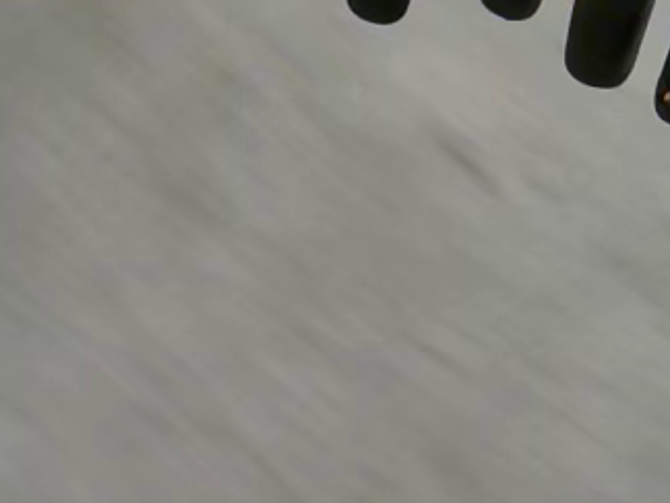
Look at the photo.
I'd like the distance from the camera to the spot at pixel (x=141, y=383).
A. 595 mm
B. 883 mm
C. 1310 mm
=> A
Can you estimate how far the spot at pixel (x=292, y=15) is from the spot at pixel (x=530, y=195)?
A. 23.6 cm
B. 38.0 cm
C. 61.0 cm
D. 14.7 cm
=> A
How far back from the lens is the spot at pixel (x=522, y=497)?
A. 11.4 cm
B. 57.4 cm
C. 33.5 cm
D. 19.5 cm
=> B
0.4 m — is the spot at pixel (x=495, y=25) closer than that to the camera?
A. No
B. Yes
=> A
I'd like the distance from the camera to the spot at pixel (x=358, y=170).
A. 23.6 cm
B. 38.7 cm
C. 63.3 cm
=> C
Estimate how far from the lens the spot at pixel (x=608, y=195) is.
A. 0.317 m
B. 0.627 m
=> B
